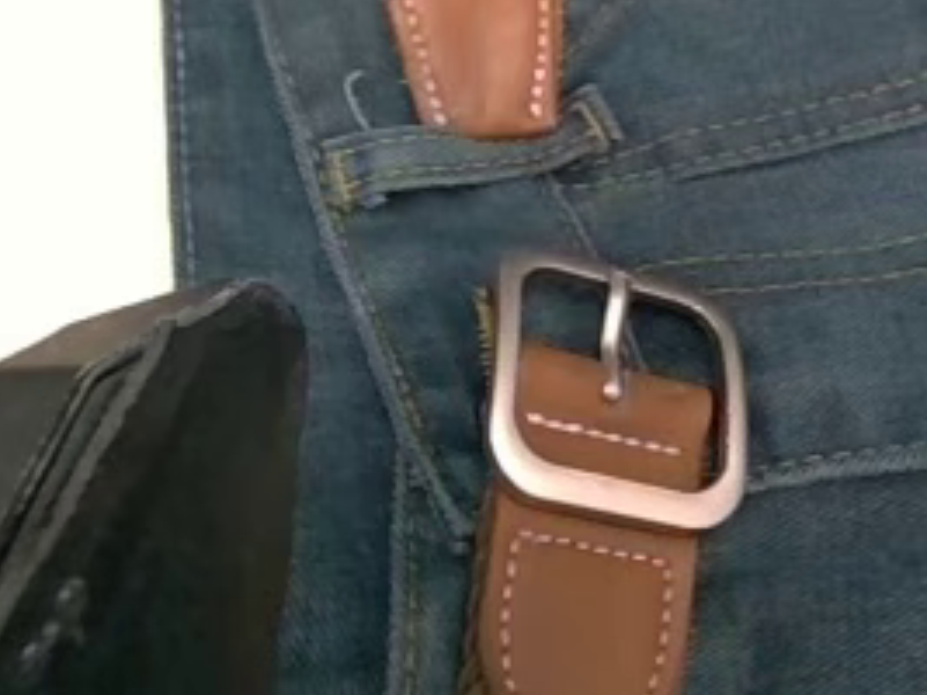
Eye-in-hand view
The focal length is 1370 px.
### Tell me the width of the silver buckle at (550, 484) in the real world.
about 3.9 centimetres

